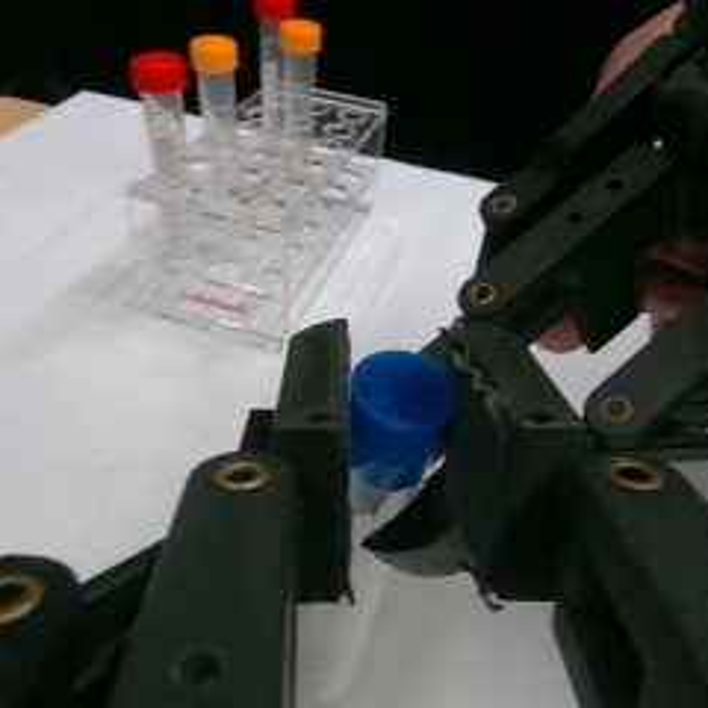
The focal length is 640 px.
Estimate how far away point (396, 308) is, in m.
0.359
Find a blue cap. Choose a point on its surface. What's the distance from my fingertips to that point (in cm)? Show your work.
Where the fingertips would meet: pixel (397, 392), depth: about 11.2 cm
Blue cap: pixel (402, 387), depth: about 9.7 cm
Forward = object depth - fingertip depth = 9.7 - 11.2 = -1.5 cm
Right of the fingertips: about -0.1 cm
Down from the fingertips: about -0.2 cm
Distance = sqrt(forward^2 + right^2 + down^2) = sqrt((-1.5)^2 + (-0.1)^2 + (-0.2)^2) = 1.5 cm
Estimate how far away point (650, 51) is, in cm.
13.7
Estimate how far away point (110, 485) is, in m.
0.256
